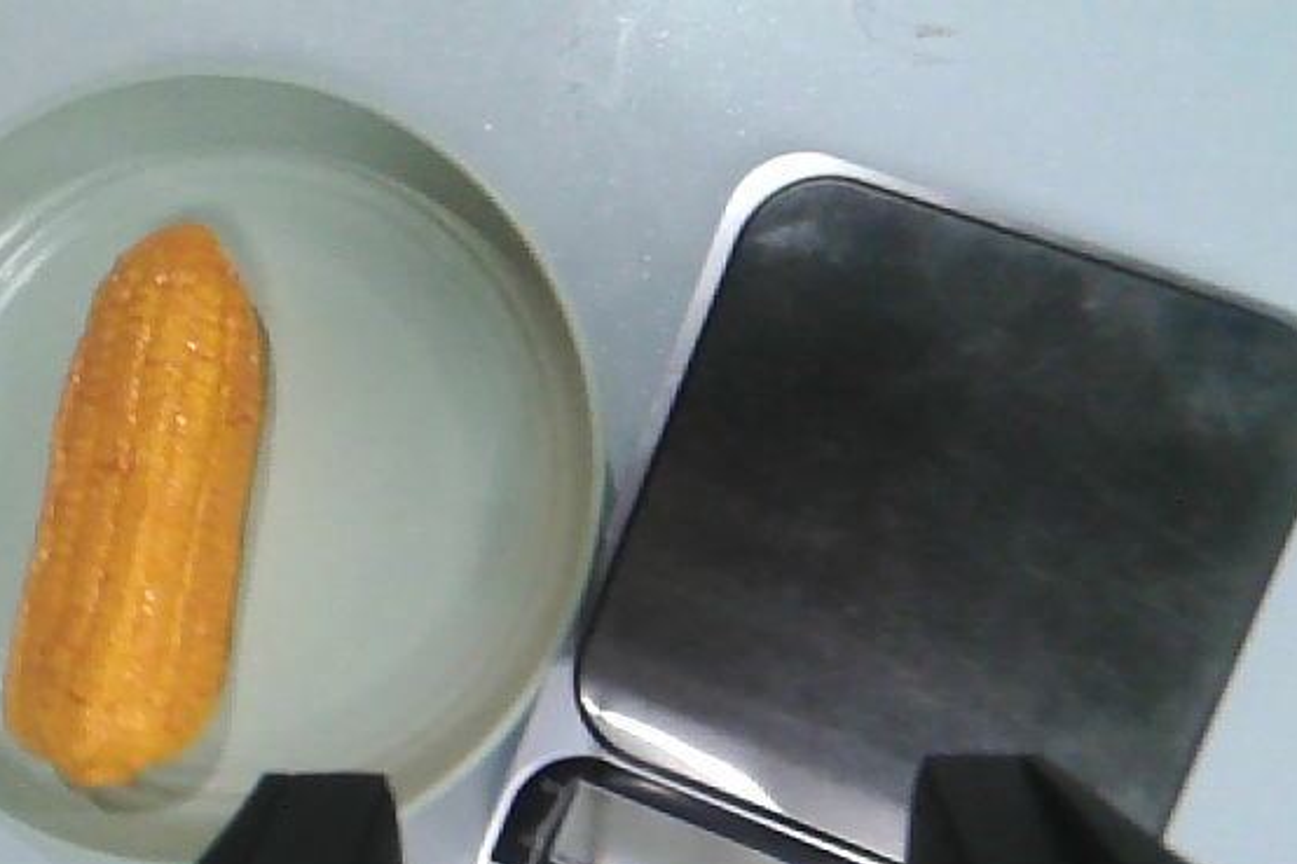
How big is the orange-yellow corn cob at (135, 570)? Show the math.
Real size ≈ 13.3 cm
Edges: (94, 782), (202, 225)
Size in the image = √((202 − 94)² + (782 − 225)²) = 567 px
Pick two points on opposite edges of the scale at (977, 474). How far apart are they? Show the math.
Real size ≈ 13.6 cm
Edges: (613, 528), (1193, 753)
Size in the image = √((1193 − 613)² + (753 − 528)²) = 622 px
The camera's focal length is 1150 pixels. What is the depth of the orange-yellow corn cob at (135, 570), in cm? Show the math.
Depth = focal length × real size ÷ size in the image = 1150 × 13.3 ÷ 567 = 27.0 cm
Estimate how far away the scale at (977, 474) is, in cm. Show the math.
Depth = focal length × real size ÷ size in the image = 1150 × 13.6 ÷ 622 = 25.1 cm
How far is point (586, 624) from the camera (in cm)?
26.5
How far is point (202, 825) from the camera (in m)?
0.289
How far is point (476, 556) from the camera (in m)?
0.294
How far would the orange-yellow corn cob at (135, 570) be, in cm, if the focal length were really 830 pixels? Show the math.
Depth = focal length × real size ÷ size in the image = 830 × 13.3 ÷ 567 = 19.5 cm
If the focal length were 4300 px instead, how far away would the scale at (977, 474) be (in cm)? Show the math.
Depth = focal length × real size ÷ size in the image = 4300 × 13.6 ÷ 622 = 94.0 cm
